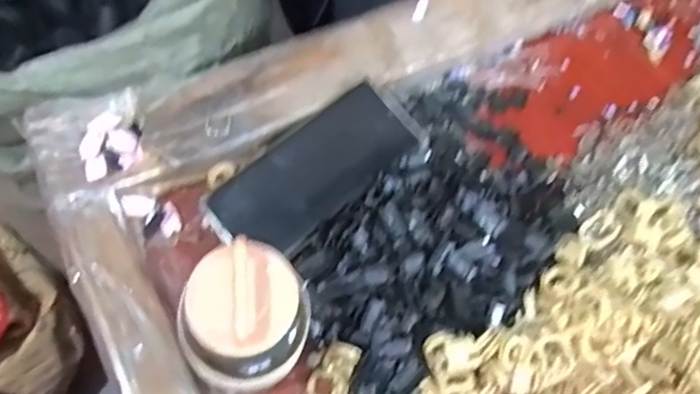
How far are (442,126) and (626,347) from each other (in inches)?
8.07

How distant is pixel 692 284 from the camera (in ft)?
1.439

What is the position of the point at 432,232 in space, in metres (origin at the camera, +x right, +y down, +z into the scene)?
(0.058, 0.025, 0.433)

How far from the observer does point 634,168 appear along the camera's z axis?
51.0 centimetres

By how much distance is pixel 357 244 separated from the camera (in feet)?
1.396

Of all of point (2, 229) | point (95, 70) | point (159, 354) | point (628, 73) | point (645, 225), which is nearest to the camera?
point (159, 354)

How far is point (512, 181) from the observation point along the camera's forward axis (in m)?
0.482

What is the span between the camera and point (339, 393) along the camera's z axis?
15.74 inches

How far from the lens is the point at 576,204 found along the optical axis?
1.584 ft

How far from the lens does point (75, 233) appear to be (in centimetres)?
42.0

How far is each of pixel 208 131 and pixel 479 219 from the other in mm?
211

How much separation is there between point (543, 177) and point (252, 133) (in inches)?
9.37

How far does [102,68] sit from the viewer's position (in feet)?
1.633

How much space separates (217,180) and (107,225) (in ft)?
0.281

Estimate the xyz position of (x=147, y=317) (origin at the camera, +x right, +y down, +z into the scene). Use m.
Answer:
(-0.135, 0.081, 0.398)

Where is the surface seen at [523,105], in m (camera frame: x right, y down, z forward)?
(0.151, -0.080, 0.532)

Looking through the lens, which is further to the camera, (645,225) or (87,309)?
(645,225)

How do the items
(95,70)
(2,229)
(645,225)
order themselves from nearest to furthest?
(645,225) → (95,70) → (2,229)

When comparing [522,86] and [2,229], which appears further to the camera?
[2,229]

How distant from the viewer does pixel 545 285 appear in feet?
1.453

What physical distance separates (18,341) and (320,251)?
639mm

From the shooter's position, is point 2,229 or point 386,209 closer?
point 386,209

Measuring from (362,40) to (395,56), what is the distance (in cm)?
3.1
